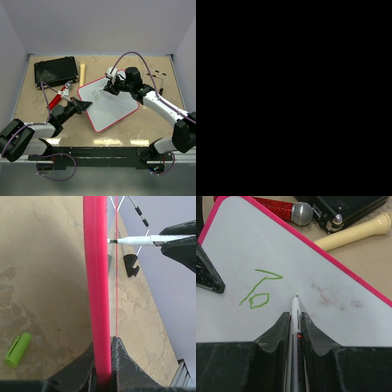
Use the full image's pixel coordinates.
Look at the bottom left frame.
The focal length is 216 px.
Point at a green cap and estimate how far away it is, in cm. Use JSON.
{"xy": [18, 349], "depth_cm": 23.6}
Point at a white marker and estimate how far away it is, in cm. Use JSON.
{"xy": [133, 240], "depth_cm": 18.4}
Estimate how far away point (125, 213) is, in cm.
78.8
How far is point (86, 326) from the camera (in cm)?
37.1
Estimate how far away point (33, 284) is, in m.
0.299
